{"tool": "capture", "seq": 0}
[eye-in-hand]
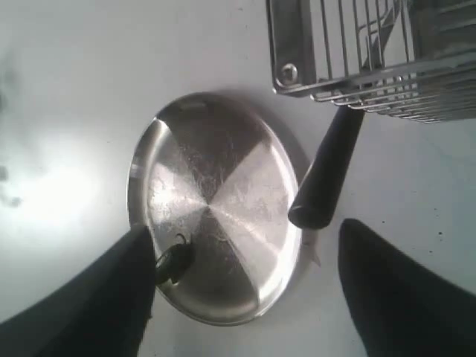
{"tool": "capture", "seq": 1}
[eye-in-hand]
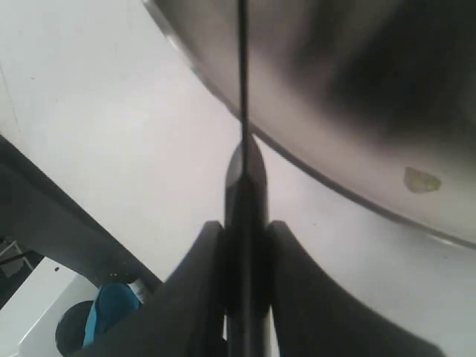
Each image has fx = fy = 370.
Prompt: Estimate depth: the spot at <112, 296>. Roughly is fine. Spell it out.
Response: Thirty-nine centimetres

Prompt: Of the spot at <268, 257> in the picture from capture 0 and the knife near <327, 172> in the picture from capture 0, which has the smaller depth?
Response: The knife near <327, 172> in the picture from capture 0

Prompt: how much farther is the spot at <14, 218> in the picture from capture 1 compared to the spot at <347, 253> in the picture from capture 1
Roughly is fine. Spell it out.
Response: Thirteen centimetres

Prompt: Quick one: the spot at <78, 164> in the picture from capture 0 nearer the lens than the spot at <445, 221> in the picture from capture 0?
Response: No

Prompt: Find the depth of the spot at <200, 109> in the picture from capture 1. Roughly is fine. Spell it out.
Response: Fourteen centimetres

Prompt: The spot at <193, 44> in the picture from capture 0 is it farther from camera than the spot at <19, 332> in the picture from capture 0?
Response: Yes

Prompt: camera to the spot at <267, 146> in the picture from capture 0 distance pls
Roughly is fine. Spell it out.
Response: Thirty-eight centimetres

